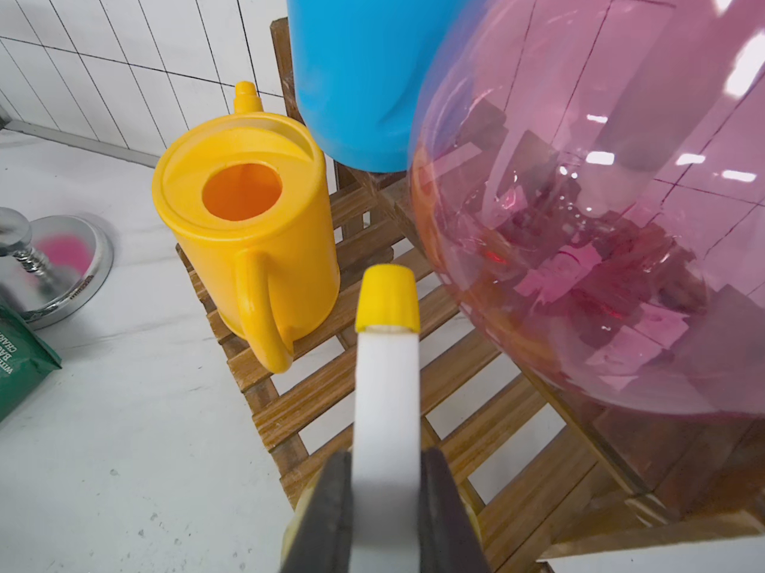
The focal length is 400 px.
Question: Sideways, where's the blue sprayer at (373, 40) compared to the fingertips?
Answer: 0.006 m left, approximately.

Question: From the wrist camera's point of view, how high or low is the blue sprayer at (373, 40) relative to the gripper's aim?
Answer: Around 0.084 m up, I think.

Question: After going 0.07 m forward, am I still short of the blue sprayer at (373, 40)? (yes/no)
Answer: yes

